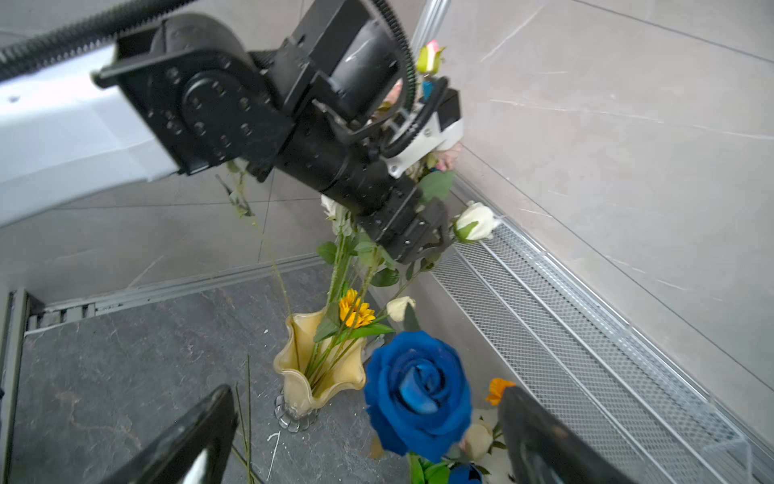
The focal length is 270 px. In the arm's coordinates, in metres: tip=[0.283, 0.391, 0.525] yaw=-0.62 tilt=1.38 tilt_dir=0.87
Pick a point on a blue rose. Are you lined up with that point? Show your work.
Blue rose: pixel (419, 393)
Going straight down, the gripper lands: below the picture
Error right in the picture ≈ 0.052 m
Error up in the picture ≈ 0.032 m
Picture right, in the arm's axes = (cos(yaw), sin(yaw)) = (cos(-0.62), sin(-0.62)) = (0.814, -0.581)
Picture up, in the arm's axes = (-sin(yaw), cos(yaw)) = (0.581, 0.814)
Move = error right × picture right + error up × picture up = 0.052 × (0.814, -0.581) + 0.032 × (0.581, 0.814) = (0.061, -0.004) m
New position = tip + move = (0.283, 0.391) + (0.061, -0.004) = (0.344, 0.387) m
Distance to move = √(0.061² + (-0.004)²) = 0.061 m
Lined up (within 0.02 m)? 0.061 ≥ 0.02, so no
